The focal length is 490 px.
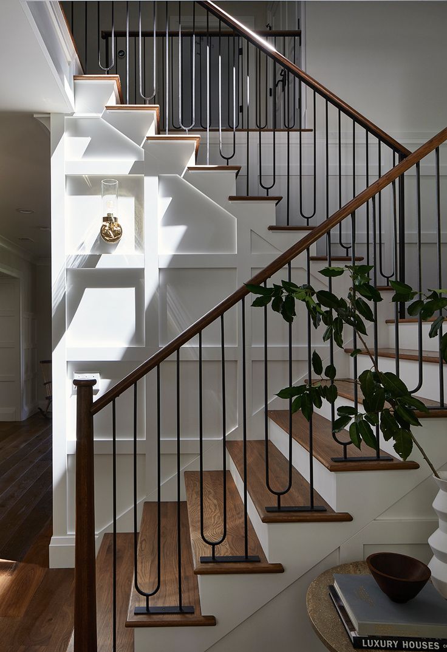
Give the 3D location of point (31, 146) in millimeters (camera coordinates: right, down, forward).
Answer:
(-1362, -1274, 3463)

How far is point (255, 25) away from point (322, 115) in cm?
321

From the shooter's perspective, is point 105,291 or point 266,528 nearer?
point 266,528

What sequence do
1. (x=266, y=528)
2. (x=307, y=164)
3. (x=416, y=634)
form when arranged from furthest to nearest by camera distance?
(x=307, y=164)
(x=266, y=528)
(x=416, y=634)

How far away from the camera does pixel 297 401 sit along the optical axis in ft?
5.61

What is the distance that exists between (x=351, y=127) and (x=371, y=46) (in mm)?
814

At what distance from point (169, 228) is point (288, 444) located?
152cm

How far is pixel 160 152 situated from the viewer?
3.08 metres

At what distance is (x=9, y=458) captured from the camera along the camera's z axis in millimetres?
5578

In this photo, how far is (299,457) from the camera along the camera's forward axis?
2430 millimetres

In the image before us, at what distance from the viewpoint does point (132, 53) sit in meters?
6.11

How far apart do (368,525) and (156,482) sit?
4.84 ft

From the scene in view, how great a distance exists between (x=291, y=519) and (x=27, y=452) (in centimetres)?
478

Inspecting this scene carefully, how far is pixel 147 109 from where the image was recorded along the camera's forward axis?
10.0 ft

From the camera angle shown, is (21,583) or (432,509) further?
(21,583)

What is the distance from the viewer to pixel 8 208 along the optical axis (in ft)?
17.5

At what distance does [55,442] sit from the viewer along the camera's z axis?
3.04 meters

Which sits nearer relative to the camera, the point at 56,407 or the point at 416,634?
the point at 416,634

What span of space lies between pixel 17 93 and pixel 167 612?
2690 millimetres

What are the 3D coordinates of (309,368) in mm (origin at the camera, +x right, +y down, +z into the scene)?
(359, 178, 2037)

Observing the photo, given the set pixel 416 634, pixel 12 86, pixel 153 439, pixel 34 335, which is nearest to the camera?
pixel 416 634

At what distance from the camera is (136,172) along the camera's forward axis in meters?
3.07

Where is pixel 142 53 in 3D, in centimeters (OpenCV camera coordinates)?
(-103, -346, 619)
